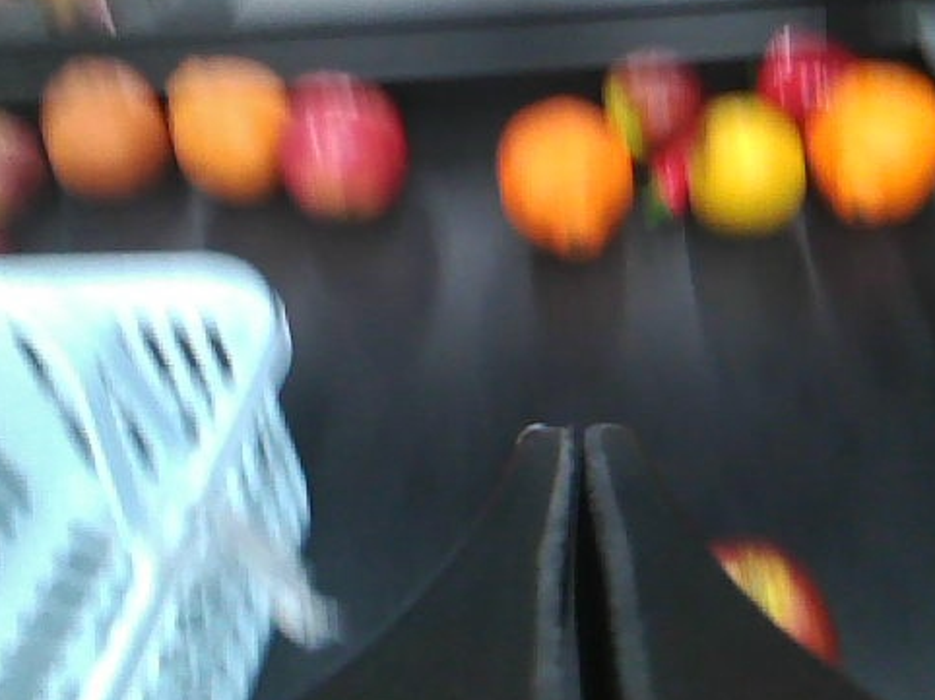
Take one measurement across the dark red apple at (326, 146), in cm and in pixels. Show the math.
Actual size ≈ 8.8 cm
Opposite edges: (282, 146), (406, 146)
Size in the image = 406 - 282 = 124 px
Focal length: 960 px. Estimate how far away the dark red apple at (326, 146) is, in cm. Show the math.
Depth = focal length · actual size / size in the image = 960 · 8.8 / 124 = 68.1 cm
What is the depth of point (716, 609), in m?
0.079
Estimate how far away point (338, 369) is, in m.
0.611
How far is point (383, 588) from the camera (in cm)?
48.6
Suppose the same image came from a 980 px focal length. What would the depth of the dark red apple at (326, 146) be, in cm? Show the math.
Depth = focal length · actual size / size in the image = 980 · 8.8 / 124 = 69.5 cm
